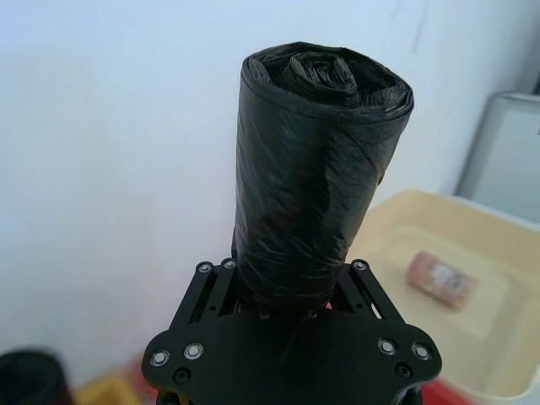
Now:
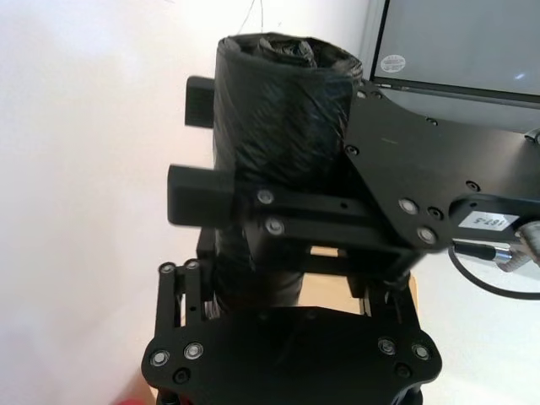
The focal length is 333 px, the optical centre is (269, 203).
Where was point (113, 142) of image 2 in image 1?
hidden
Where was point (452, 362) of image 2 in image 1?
out of view
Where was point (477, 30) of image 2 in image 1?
out of view
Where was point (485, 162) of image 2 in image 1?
out of view
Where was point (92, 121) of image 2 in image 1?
hidden
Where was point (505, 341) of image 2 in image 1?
out of view
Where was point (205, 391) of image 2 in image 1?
on the gripper
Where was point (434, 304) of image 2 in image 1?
out of view
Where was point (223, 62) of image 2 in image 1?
on the gripper
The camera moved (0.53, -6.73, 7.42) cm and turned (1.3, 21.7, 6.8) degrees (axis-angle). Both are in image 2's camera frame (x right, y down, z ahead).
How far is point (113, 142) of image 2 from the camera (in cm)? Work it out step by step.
Same point in image 1: hidden, so can't triangulate
Depth by eye ~ 22.0 cm
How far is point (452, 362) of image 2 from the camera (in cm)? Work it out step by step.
Same point in image 1: out of view, so can't triangulate
Depth by eye ~ 48.3 cm
